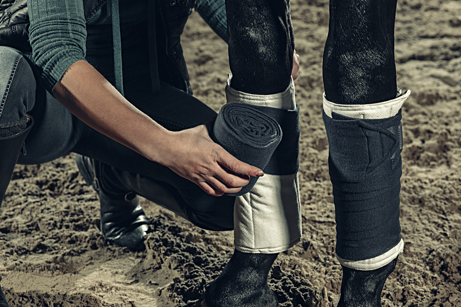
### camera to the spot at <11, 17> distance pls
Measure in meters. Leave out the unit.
1.169

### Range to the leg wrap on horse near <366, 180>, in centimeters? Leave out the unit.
105.2

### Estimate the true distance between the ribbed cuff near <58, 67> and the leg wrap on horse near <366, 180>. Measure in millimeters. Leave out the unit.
512

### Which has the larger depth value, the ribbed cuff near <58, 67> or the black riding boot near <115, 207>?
black riding boot

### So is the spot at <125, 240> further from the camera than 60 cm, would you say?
yep

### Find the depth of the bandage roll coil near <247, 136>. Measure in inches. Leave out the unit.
41.6

